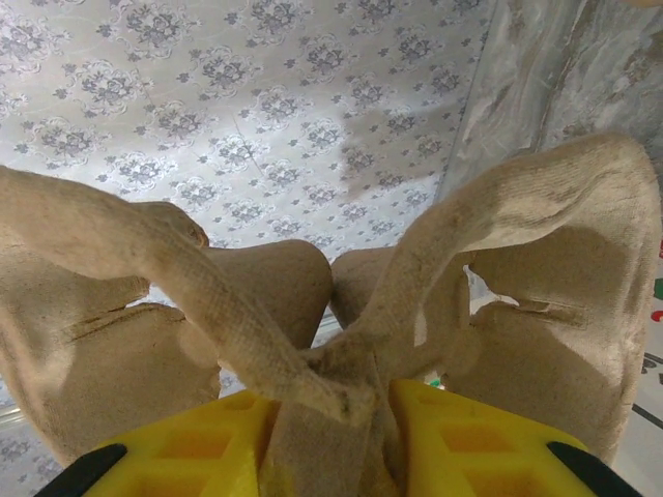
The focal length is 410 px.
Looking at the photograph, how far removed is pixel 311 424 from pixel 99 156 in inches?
21.23

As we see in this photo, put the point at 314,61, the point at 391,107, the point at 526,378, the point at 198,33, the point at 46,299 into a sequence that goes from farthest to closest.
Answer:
the point at 391,107
the point at 314,61
the point at 198,33
the point at 526,378
the point at 46,299

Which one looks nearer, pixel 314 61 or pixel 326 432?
pixel 326 432

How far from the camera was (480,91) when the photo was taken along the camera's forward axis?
0.59 meters

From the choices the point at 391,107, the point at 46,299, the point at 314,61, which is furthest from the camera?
the point at 391,107

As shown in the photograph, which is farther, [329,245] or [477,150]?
[329,245]

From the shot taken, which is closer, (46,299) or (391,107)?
(46,299)

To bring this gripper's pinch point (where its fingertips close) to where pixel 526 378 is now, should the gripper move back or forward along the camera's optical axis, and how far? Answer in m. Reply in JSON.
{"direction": "forward", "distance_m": 0.031}

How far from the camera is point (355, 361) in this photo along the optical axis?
76 millimetres

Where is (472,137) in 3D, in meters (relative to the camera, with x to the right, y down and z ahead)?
(0.219, -0.175, 0.631)

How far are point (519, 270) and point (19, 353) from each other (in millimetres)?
139

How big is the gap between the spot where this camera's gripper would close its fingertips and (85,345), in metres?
0.07

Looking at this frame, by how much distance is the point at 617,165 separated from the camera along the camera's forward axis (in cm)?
8.6

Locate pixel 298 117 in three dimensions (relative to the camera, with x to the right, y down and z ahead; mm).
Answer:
(-48, -184, 565)

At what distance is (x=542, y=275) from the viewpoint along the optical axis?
119 mm

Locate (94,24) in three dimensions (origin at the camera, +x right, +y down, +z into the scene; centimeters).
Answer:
(-24.0, -22.7, 40.3)

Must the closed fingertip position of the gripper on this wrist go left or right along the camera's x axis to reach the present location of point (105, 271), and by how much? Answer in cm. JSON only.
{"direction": "left", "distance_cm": 4.6}

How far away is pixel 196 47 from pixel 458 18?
344 mm

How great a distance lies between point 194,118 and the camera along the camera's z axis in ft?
1.68

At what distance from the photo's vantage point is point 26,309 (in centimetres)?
9.8

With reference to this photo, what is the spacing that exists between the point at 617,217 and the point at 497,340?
1.95 inches

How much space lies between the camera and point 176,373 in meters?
0.12

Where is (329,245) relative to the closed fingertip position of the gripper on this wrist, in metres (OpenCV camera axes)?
(-0.007, -0.041, 0.700)

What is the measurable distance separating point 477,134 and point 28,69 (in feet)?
1.88

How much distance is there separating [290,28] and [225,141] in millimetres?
168

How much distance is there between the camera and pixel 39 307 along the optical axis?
100 mm

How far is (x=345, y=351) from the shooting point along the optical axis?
0.250 feet
